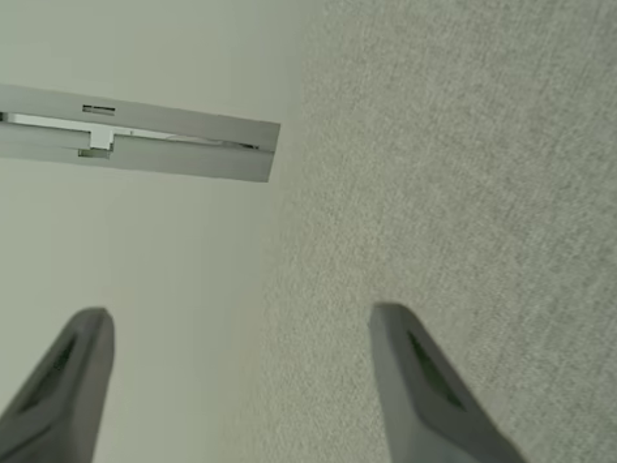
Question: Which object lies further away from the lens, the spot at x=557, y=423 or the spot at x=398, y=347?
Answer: The spot at x=557, y=423.

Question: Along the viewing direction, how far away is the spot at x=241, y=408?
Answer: Approx. 43.8 cm.

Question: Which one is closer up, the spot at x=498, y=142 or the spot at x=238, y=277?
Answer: The spot at x=498, y=142.

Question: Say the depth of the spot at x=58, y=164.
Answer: Approx. 71.1 cm.

